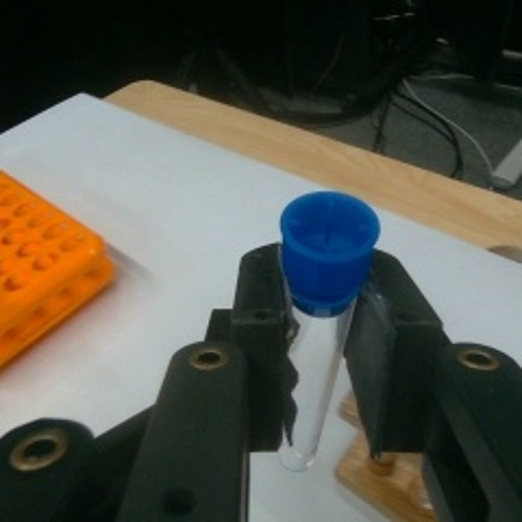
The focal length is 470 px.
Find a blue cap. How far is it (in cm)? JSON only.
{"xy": [329, 222], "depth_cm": 7.6}
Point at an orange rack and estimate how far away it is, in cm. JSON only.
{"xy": [14, 266], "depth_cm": 32.5}
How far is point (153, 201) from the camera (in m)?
0.442
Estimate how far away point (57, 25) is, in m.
1.192
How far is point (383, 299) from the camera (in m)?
0.081
